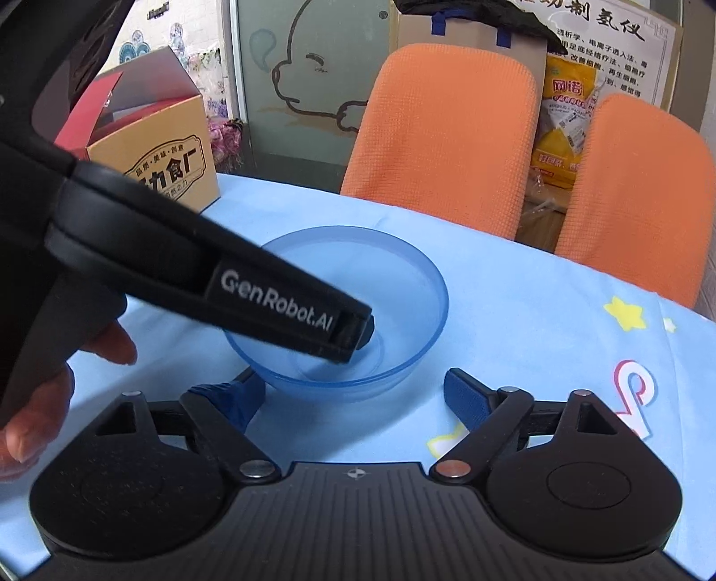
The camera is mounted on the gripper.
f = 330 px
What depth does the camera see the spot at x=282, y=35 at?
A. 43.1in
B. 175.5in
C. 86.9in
A.
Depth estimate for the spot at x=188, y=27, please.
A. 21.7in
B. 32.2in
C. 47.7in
C.
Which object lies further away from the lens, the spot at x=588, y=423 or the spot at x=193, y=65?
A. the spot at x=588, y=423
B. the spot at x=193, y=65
B.
